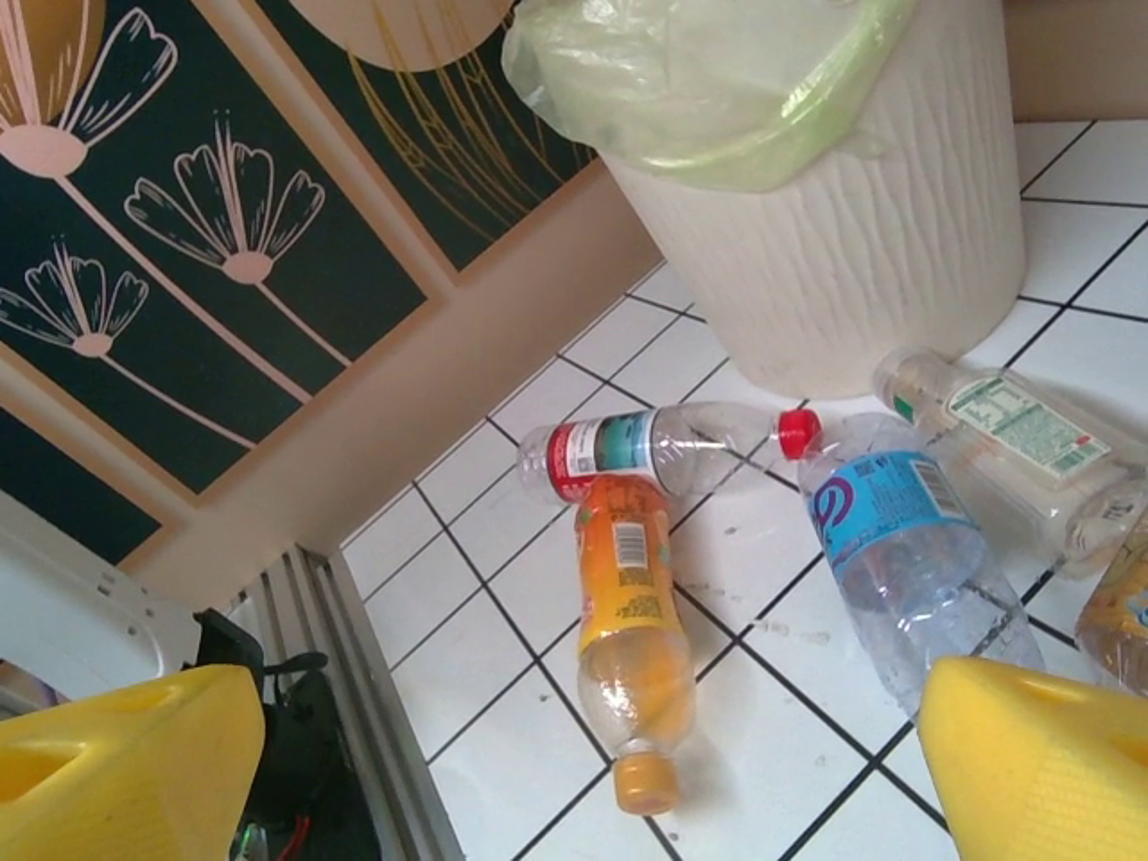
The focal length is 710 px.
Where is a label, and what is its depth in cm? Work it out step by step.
Location: (883, 494)
Endpoints: (814, 527), (947, 481)
Size in the image = √((947 - 814)² + (527 - 481)²) = 141 px
Actual size ≈ 6.5 cm
Distance = focal length × actual size / size in the image = 710 × 6.5 / 141 = 32.7 cm
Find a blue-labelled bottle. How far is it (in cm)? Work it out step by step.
Location: (926, 592)
Endpoints: (841, 594), (976, 527)
Size in the image = √((976 - 841)² + (594 - 527)²) = 151 px
Actual size ≈ 6.7 cm
Distance = focal length × actual size / size in the image = 710 × 6.7 / 151 = 31.5 cm
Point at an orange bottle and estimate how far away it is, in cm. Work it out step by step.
Location: (635, 668)
Endpoints: (580, 646), (688, 644)
Size in the image = √((688 - 580)² + (646 - 644)²) = 108 px
Actual size ≈ 5.8 cm
Distance = focal length × actual size / size in the image = 710 × 5.8 / 108 = 38.1 cm
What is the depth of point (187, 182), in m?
0.62
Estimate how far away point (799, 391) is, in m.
0.51
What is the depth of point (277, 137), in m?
0.64
